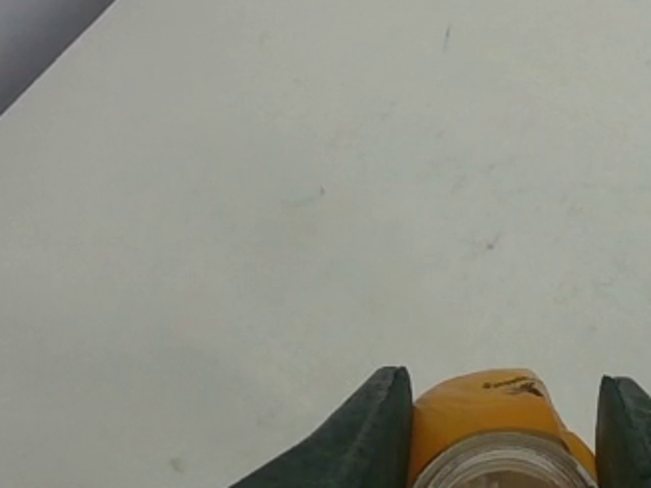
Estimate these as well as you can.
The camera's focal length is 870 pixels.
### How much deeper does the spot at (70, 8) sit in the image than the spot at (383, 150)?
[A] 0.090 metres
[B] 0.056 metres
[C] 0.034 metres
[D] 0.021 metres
[A] 0.090 metres

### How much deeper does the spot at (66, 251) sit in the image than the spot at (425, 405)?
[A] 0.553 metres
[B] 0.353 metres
[B] 0.353 metres

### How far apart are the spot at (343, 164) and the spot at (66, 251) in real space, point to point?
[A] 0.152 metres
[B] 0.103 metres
[A] 0.152 metres

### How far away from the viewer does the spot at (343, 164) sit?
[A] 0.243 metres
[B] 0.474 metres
[B] 0.474 metres

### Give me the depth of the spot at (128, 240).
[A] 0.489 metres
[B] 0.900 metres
[A] 0.489 metres

